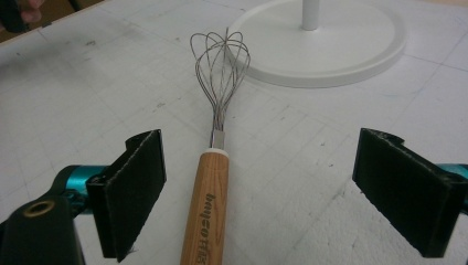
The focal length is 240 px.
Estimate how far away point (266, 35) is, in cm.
29.2
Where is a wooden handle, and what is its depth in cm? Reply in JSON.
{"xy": [203, 241], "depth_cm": 13.2}
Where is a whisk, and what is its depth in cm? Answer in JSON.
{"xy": [223, 56], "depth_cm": 29.6}
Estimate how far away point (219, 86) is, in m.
0.257
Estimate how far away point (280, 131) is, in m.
0.201
